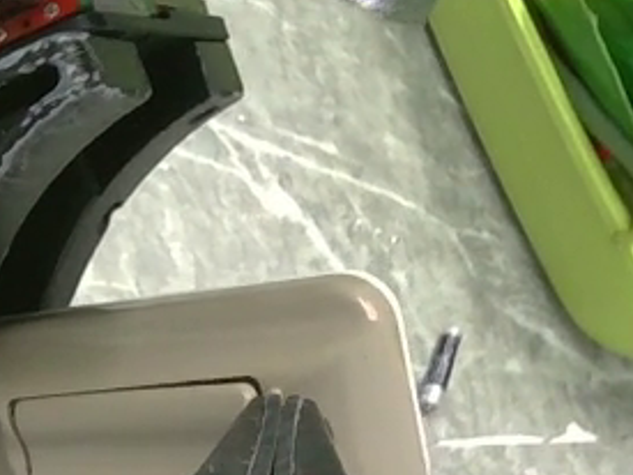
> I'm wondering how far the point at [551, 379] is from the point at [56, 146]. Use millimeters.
366 mm.
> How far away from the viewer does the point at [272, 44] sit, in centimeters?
46.2 cm.
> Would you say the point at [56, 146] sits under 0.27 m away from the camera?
Yep.
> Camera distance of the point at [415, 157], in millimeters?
477 mm.
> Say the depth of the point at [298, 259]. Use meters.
0.420 m.
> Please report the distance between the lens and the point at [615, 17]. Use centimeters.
38.8 cm.
